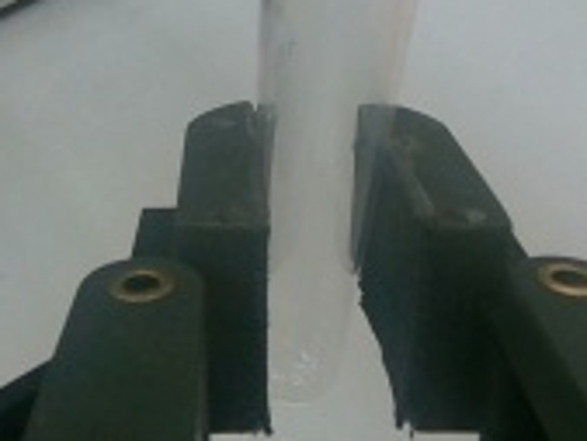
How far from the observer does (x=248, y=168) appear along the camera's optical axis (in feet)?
0.29

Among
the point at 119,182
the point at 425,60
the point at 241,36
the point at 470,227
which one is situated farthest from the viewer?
the point at 241,36

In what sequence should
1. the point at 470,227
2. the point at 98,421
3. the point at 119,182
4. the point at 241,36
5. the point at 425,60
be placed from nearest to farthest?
the point at 98,421
the point at 470,227
the point at 119,182
the point at 425,60
the point at 241,36

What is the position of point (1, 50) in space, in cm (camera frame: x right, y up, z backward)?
(-12.7, 7.4, -31.7)

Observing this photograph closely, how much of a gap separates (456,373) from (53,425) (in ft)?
0.15

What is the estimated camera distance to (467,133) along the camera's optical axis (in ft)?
0.85

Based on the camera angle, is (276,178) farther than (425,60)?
No

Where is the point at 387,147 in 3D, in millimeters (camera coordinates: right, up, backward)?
(11, 9, -87)

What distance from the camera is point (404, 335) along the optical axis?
8.6 centimetres

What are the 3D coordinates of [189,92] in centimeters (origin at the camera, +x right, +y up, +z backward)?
(-4.0, 5.0, -28.7)

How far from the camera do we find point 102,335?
67 millimetres

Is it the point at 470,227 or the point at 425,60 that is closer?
the point at 470,227

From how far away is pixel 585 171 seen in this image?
24.2 centimetres

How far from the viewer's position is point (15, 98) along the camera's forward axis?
29.6 cm

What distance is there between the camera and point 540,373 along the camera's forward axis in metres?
0.07

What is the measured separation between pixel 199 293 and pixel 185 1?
276mm

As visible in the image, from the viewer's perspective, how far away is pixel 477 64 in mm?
280

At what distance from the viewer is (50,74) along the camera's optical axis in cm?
30.3

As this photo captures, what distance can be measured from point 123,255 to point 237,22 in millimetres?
123

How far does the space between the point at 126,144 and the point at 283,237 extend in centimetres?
19.0

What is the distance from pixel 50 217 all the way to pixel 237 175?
0.18 m

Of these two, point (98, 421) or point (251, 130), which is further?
point (251, 130)
